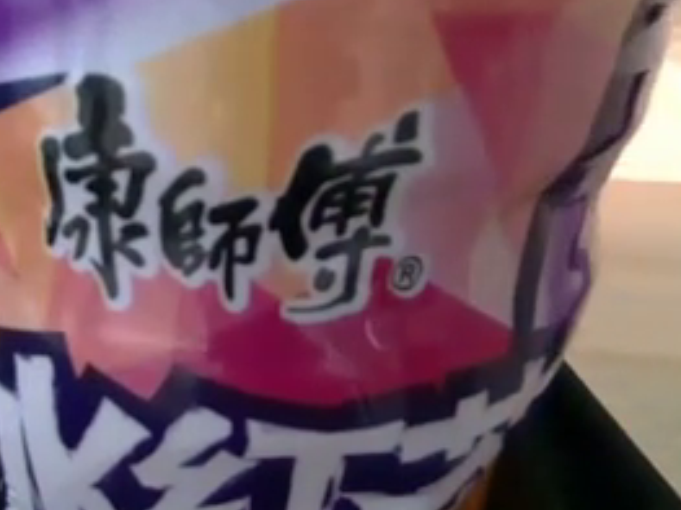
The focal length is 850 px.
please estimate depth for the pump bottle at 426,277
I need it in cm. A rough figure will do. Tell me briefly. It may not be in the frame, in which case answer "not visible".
not visible
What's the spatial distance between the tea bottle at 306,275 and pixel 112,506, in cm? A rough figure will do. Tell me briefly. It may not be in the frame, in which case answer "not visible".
About 3cm, straight-line.
